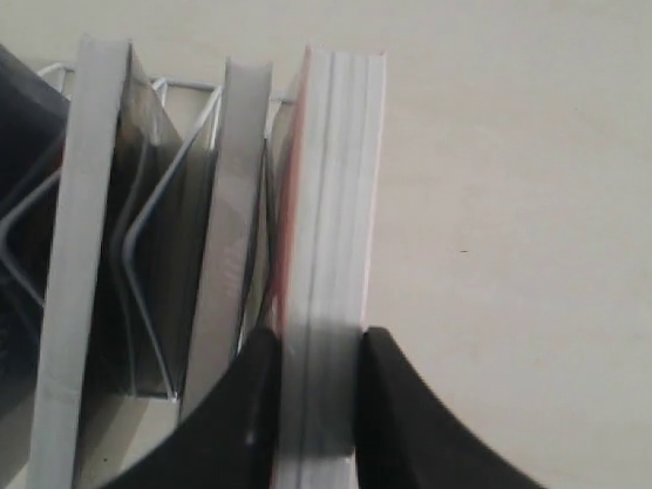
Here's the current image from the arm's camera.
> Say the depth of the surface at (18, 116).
175 millimeters
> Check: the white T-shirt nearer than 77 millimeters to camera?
I can't tell, because I don't see any white T-shirt.
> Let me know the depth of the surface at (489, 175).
377 millimeters
